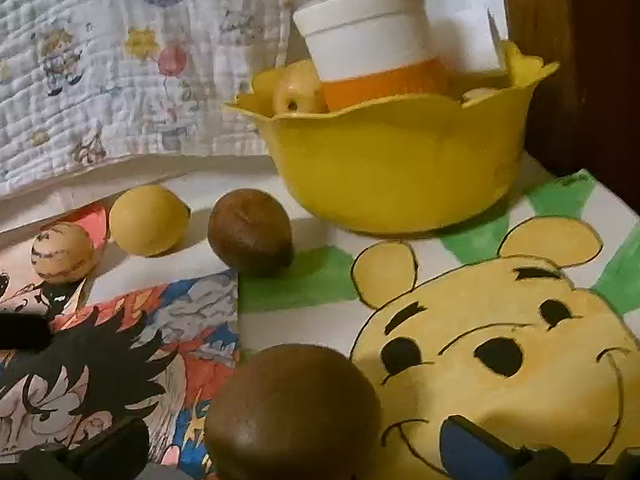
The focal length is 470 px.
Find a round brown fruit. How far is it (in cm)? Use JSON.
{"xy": [294, 423], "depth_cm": 14.8}
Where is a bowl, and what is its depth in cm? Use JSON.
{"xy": [414, 161], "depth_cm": 23.3}
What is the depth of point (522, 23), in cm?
27.3
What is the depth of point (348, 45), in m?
0.234
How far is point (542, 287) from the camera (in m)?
0.222
